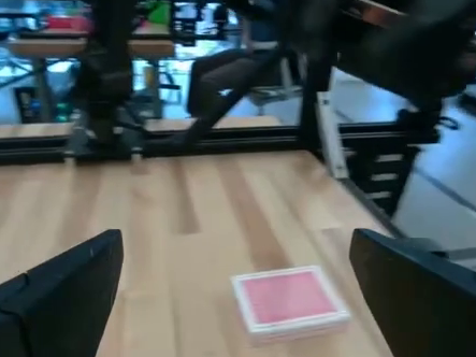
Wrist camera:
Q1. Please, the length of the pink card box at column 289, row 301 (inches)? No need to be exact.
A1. Looks like 4 inches.

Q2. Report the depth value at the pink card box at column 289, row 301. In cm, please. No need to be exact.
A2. It's about 31 centimeters away.

